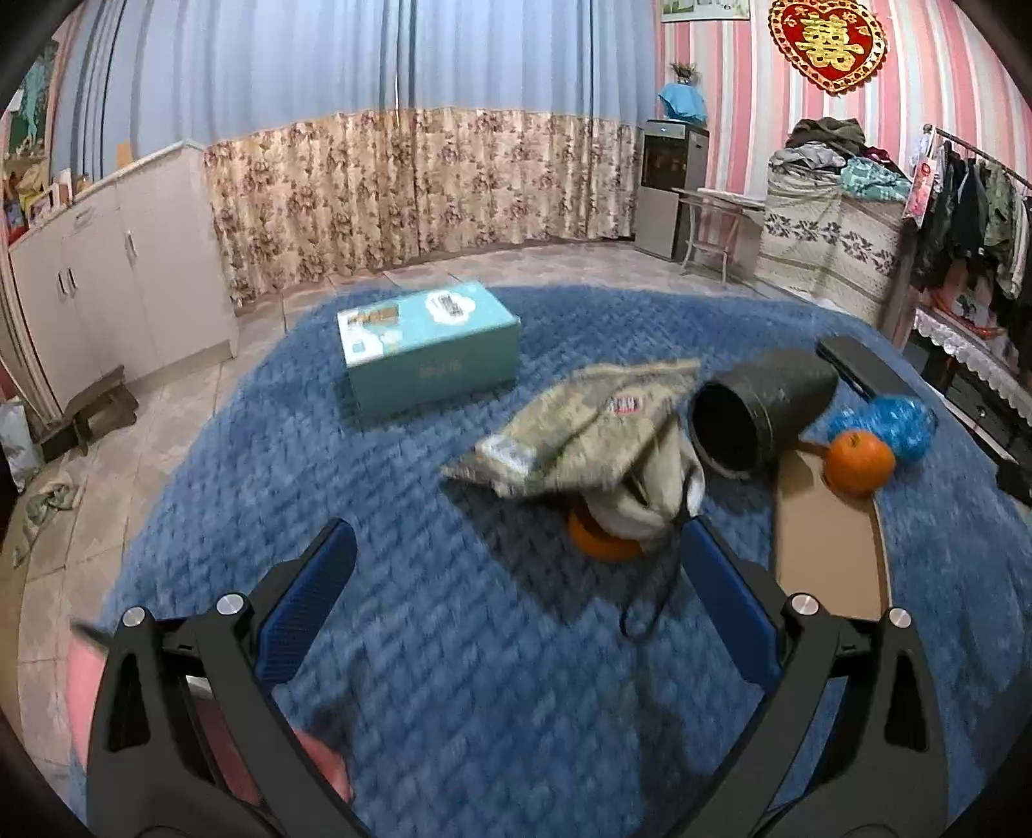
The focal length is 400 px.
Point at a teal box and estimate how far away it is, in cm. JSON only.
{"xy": [429, 345], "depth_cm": 23.0}
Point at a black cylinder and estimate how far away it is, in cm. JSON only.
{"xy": [755, 413], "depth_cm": 16.9}
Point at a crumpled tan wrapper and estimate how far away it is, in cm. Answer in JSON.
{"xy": [581, 432], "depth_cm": 17.6}
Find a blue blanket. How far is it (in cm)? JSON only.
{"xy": [452, 645], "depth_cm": 13.3}
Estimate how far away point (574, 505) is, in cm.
17.2
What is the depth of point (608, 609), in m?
0.15
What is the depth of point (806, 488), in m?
0.19
